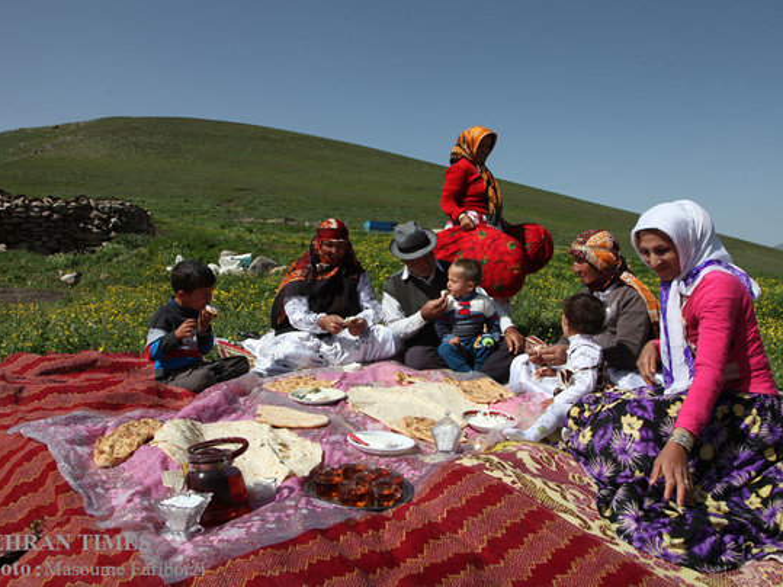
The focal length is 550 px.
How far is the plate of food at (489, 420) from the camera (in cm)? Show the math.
Edge pixels: (463, 420), (516, 420)
Actual size ~ 36.4 cm
Size in the image = 516 - 463 = 53 px
Depth = focal length * actual size / size in the image = 550 * 36.4 / 53 = 377.7 cm
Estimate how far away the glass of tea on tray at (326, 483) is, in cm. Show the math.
Edge pixels: (328, 467), (328, 500)
Actual size ~ 16.5 cm
Size in the image = 500 - 467 = 33 px
Depth = focal length * actual size / size in the image = 550 * 16.5 / 33 = 275.0 cm
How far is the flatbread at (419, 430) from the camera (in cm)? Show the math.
Edge pixels: (398, 424), (432, 430)
Actual size ~ 23.7 cm
Size in the image = sqrt((432 - 398)**2 + (430 - 424)**2) = 35 px
Depth = focal length * actual size / size in the image = 550 * 23.7 / 35 = 372.4 cm
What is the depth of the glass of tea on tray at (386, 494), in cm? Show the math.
Edge pixels: (387, 477), (387, 508)
Actual size ~ 14.9 cm
Size in the image = 508 - 477 = 31 px
Depth = focal length * actual size / size in the image = 550 * 14.9 / 31 = 264.4 cm
